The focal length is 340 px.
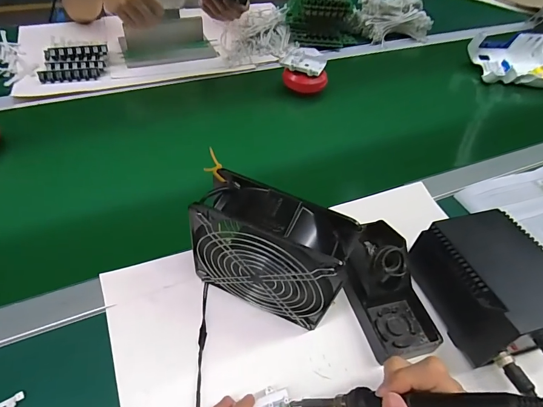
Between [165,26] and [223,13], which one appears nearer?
[223,13]

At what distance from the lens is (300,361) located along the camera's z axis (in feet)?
1.215

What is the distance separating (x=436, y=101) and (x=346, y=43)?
290 mm

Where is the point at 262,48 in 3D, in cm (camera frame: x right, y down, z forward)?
(-2.3, -35.7, 78.9)

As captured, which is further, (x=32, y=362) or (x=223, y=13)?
(x=223, y=13)

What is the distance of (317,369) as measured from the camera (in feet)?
1.196

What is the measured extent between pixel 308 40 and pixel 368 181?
0.481 meters

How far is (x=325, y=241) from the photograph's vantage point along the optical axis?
12.63 inches

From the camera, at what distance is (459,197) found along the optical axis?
55.3 cm

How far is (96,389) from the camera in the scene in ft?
1.078

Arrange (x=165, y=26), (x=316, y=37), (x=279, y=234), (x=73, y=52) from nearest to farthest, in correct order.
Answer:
(x=279, y=234), (x=73, y=52), (x=165, y=26), (x=316, y=37)

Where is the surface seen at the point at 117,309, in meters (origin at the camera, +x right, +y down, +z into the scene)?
(-0.173, 0.119, 0.377)

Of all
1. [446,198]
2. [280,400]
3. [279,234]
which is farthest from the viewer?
[446,198]

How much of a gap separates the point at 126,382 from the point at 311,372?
18.8cm

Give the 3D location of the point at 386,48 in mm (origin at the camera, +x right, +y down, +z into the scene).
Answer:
(286, -388, 876)

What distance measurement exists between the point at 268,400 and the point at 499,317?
0.771 ft

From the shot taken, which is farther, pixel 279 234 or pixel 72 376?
pixel 72 376

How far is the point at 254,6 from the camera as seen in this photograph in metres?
0.942

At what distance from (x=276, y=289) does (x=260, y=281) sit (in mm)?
18

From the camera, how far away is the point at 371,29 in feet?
2.844

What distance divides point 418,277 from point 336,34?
0.665 m

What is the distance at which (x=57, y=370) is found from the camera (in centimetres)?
33.6

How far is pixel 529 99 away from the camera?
0.819 meters
